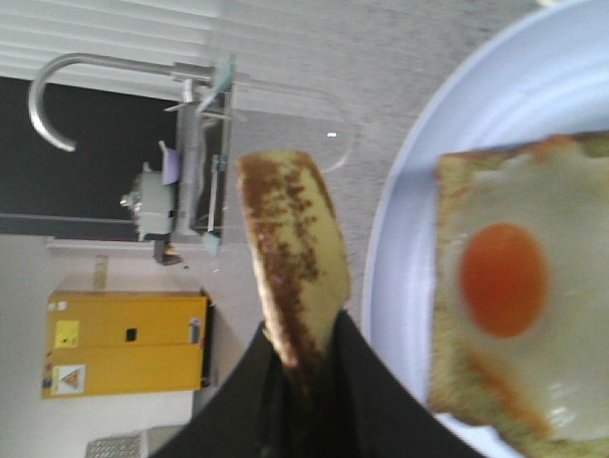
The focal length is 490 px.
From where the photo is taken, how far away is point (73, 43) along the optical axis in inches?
54.73

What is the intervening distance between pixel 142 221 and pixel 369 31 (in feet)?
5.455

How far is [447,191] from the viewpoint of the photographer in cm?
23.0

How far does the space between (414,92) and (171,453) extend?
0.282m

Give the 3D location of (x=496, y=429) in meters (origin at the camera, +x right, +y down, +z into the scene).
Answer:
(0.075, 0.078, 0.198)

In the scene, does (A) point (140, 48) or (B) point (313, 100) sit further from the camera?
(A) point (140, 48)

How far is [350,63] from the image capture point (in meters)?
0.408

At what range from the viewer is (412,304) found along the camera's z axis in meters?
0.271

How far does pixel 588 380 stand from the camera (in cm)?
14.6

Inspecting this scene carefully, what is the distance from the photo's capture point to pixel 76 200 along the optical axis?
1968mm

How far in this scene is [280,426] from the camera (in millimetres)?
85

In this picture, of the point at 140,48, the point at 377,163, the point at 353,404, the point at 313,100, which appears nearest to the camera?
the point at 353,404

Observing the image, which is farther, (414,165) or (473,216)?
(414,165)

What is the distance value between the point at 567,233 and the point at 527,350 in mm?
42

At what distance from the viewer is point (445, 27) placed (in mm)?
283

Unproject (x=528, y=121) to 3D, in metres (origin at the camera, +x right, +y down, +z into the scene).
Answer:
(0.092, -0.044, 0.206)

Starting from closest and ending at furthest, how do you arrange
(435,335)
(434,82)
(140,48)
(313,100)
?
(435,335) < (434,82) < (313,100) < (140,48)

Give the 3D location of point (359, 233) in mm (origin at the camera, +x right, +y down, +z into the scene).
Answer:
(41, 3, 365)

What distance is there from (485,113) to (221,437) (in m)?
0.192

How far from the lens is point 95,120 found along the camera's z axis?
6.346 feet

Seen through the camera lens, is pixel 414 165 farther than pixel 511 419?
Yes

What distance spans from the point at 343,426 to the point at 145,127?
6.780 ft

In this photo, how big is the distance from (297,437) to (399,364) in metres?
0.185
